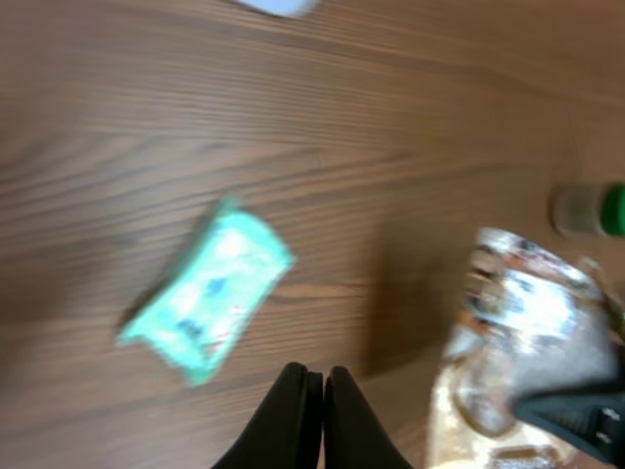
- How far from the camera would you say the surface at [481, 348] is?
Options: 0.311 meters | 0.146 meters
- 0.311 meters
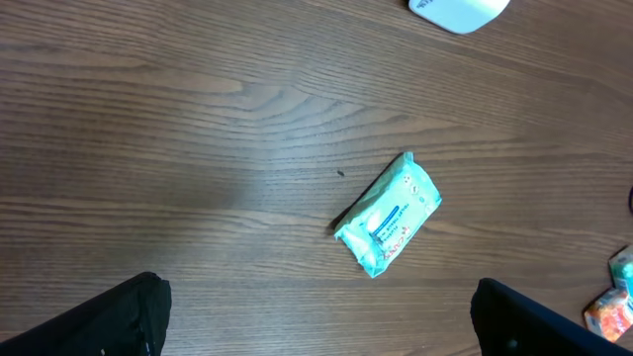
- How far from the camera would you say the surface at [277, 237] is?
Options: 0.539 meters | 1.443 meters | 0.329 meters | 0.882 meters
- 0.329 meters
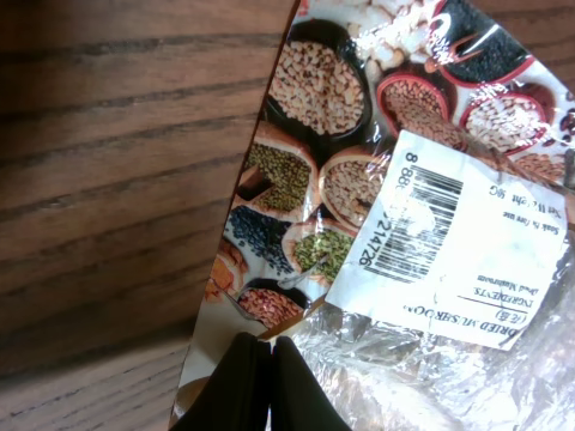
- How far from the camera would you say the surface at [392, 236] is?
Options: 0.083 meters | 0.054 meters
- 0.083 meters
